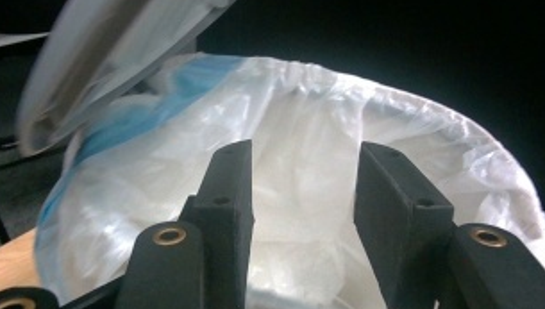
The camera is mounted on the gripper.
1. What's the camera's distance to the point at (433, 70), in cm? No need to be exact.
Roughly 75 centimetres.
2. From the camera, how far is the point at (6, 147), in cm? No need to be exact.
Roughly 85 centimetres.
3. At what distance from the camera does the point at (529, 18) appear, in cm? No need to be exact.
Roughly 62 centimetres.
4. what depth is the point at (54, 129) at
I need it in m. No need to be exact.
Roughly 0.12 metres.
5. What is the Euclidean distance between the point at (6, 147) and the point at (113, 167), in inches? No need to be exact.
Roughly 34 inches.
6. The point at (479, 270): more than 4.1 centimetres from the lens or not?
Yes.
